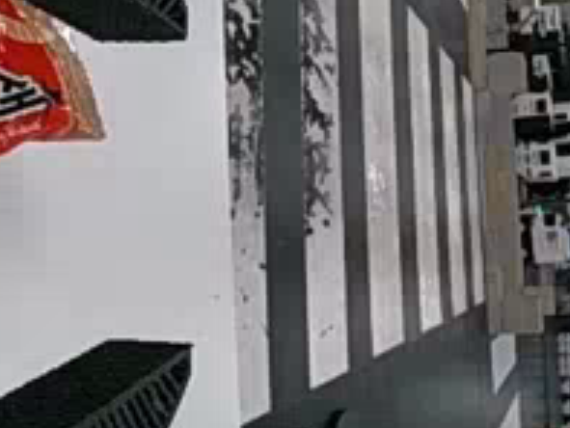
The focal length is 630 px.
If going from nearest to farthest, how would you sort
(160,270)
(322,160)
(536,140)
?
(160,270)
(322,160)
(536,140)

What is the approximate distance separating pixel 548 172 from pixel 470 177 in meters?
3.529

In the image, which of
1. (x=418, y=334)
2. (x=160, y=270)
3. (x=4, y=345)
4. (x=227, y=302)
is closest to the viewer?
(x=4, y=345)

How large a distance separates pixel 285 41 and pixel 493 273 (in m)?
4.744

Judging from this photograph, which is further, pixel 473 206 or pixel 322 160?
pixel 473 206

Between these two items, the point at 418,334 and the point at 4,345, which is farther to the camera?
the point at 418,334

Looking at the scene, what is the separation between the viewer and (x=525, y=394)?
8.719 m

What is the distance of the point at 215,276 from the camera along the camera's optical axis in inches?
26.85

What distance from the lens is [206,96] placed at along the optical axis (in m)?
0.686

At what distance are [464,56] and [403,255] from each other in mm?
3126

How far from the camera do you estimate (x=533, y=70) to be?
27.888 ft

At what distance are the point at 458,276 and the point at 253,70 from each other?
134.50 inches

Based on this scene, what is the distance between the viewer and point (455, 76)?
5.609 meters

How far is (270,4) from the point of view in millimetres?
2457

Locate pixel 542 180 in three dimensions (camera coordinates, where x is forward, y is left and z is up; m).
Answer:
(8.879, -3.839, 0.490)

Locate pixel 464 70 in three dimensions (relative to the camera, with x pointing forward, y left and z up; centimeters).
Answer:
(601.3, -178.0, 143.0)

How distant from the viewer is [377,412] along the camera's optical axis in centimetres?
325.1

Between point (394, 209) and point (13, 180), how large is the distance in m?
3.349

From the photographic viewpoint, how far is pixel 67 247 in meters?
0.517

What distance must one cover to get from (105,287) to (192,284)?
115mm

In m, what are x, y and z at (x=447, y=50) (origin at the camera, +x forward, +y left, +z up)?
(5.324, -1.418, 1.440)

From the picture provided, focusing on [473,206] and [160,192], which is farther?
[473,206]

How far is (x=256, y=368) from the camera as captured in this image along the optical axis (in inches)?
87.20
